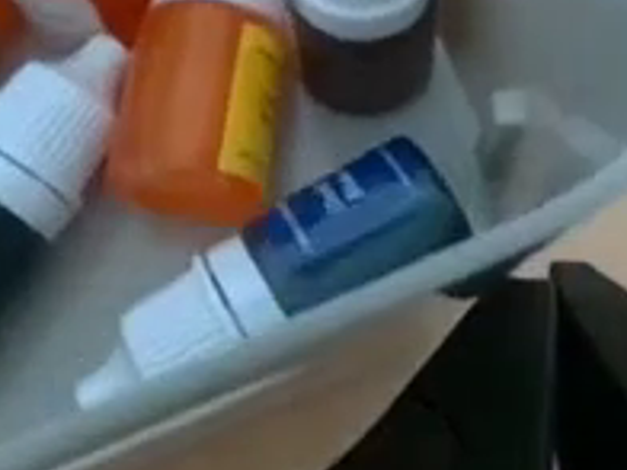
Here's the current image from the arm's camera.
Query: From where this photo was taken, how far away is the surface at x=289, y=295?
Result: 4.7 in.
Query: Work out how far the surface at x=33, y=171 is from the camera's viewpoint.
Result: 5.1 in.
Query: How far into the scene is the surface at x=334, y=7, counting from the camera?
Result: 4.5 in.
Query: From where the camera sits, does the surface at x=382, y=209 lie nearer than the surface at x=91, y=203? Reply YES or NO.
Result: YES.
